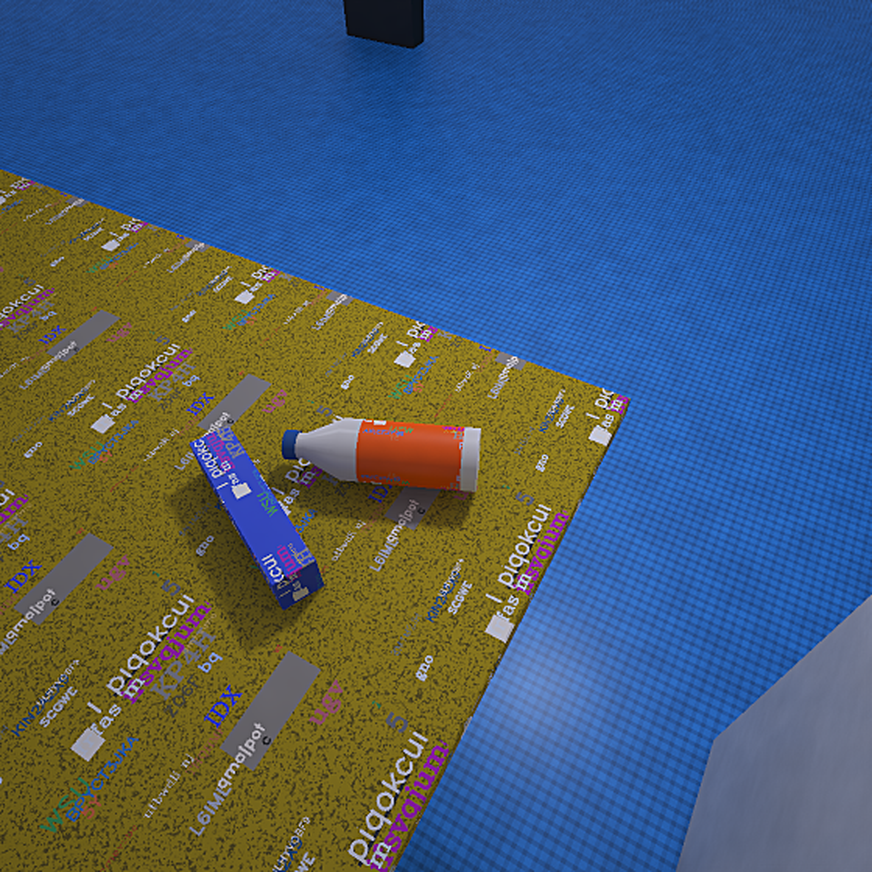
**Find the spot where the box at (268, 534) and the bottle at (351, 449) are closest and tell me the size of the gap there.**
approximately 2.9cm

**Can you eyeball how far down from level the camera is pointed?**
approximately 51°

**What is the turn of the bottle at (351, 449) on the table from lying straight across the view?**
approximately 7°

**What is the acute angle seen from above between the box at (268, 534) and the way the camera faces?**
approximately 33°

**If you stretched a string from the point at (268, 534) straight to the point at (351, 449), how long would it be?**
approximately 10.9cm

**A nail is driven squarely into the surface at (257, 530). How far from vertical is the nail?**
approximately 0°

